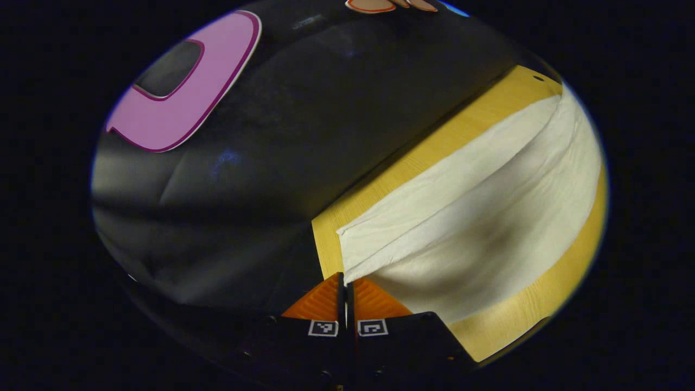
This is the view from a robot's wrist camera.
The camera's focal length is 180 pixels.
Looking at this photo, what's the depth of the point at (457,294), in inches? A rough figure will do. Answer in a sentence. The point at (457,294) appears at a camera distance of 4 in.
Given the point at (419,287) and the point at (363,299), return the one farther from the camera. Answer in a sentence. Between the point at (419,287) and the point at (363,299), the one lying at greater depth is the point at (419,287).
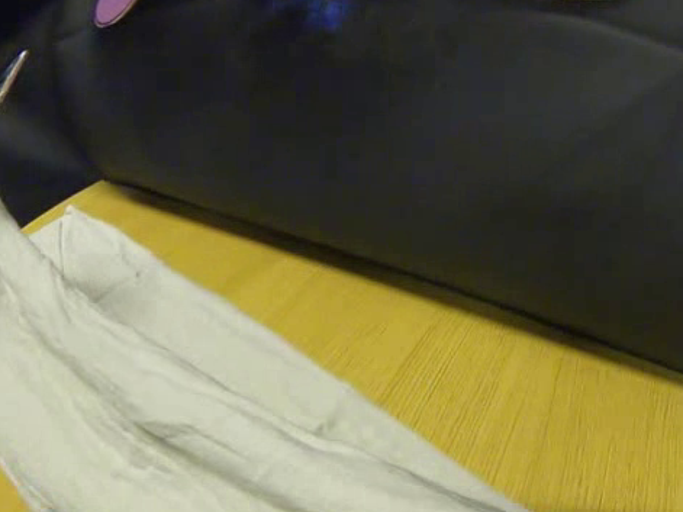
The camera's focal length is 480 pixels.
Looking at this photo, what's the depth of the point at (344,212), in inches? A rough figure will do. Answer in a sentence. The point at (344,212) appears at a camera distance of 17 in.
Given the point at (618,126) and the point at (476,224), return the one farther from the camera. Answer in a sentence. Between the point at (618,126) and the point at (476,224), the one lying at greater depth is the point at (476,224).
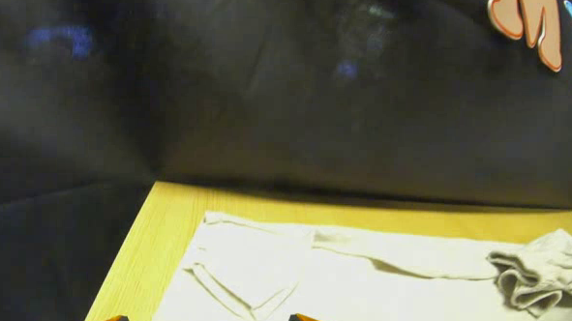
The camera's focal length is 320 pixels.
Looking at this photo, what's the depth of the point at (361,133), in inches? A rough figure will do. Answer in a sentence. The point at (361,133) appears at a camera distance of 14 in.
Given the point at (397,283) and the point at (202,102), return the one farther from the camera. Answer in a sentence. Between the point at (397,283) and the point at (202,102), the one lying at greater depth is the point at (202,102).
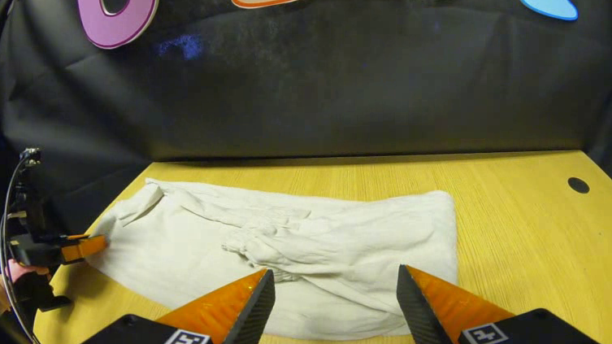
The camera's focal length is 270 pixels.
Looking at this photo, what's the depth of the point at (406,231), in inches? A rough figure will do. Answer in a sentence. The point at (406,231) appears at a camera distance of 10 in.
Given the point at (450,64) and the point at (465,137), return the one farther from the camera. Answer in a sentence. Between the point at (450,64) and the point at (465,137), the one lying at greater depth is the point at (465,137).
